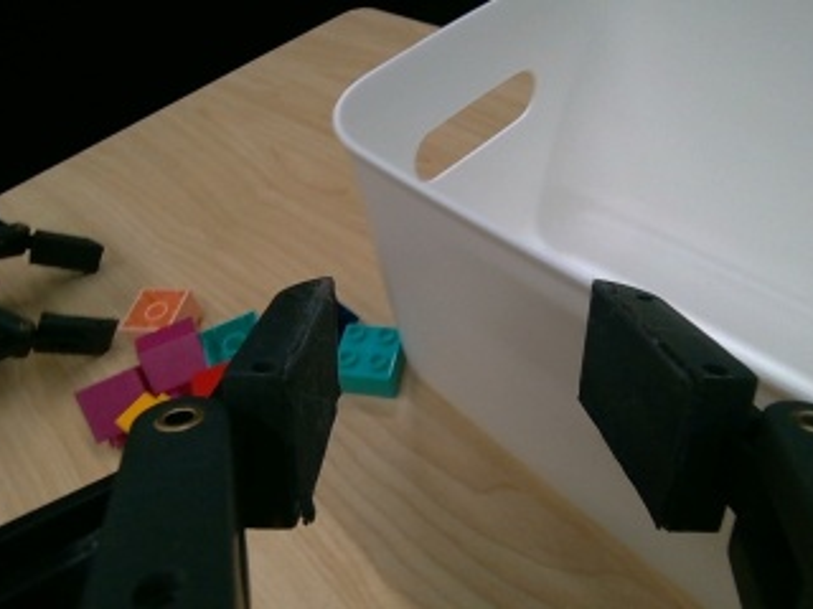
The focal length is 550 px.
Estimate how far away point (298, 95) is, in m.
0.509
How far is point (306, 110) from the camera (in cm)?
48.9
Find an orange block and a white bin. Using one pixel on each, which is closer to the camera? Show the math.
Orange block: pixel (163, 305), depth ≈ 32.0 cm
White bin: pixel (717, 171), depth ≈ 27.5 cm
Depths: 27.5 < 32.0
Answer: white bin
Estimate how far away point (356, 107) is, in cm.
19.6
